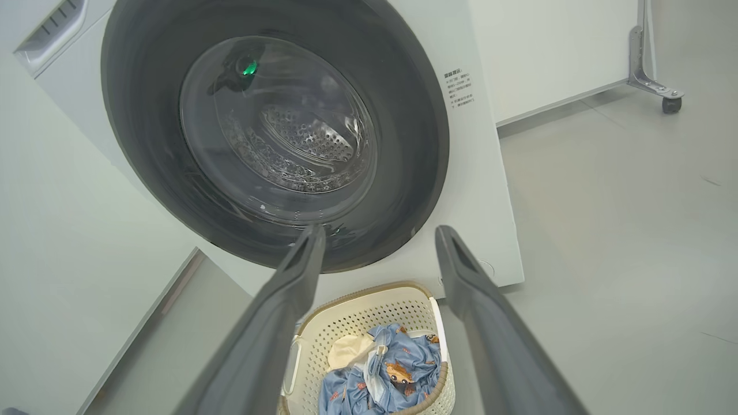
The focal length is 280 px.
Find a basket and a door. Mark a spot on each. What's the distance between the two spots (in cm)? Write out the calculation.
Basket: at (345, 322), depth ≈ 57.5 cm
Door: at (415, 144), depth ≈ 36.4 cm
Difference in the image plane ≈ 33.3 cm
Depth difference = 57.5 - 36.4 = 21.1 cm
Distance = √(difference in the image plane² + depth difference²) = √(33.3² + 21.1²) = 39.4 cm
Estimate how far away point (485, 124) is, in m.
0.364
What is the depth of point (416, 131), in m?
0.352
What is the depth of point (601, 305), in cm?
48.1
